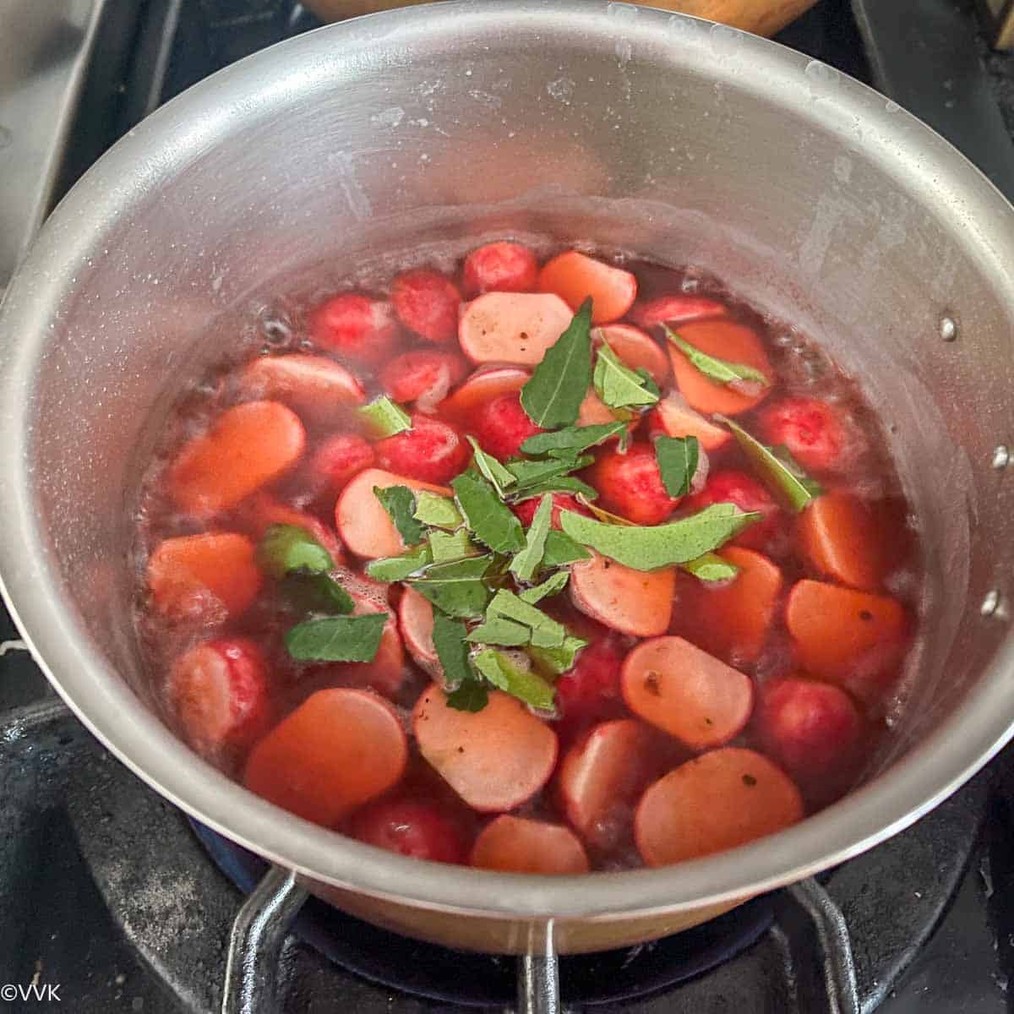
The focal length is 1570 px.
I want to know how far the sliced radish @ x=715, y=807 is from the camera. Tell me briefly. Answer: Its depth is about 0.302 meters.
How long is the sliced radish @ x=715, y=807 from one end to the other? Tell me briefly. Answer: It's about 0.032 meters long.
